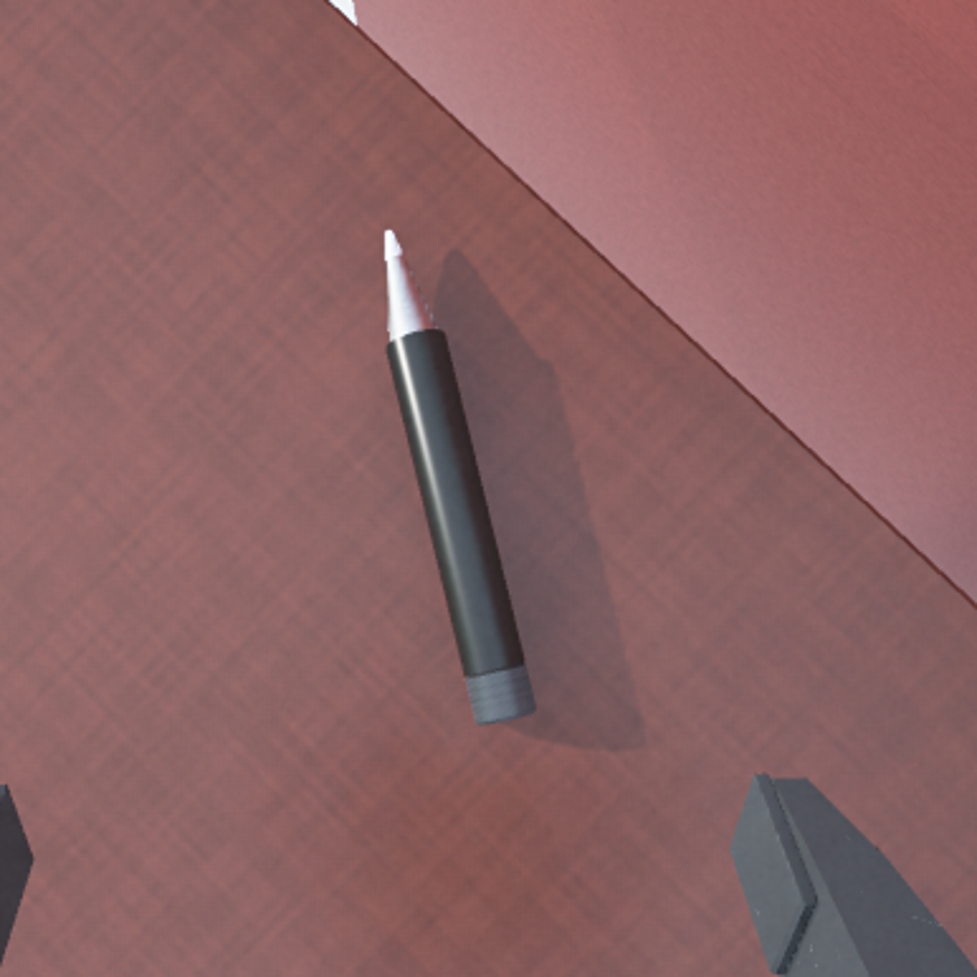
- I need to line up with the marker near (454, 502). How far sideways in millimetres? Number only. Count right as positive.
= +19
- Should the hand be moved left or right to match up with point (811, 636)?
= right
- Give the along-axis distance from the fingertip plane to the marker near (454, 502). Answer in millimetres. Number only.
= 145
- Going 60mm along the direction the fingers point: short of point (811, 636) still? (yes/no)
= yes
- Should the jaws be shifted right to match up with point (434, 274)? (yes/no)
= yes
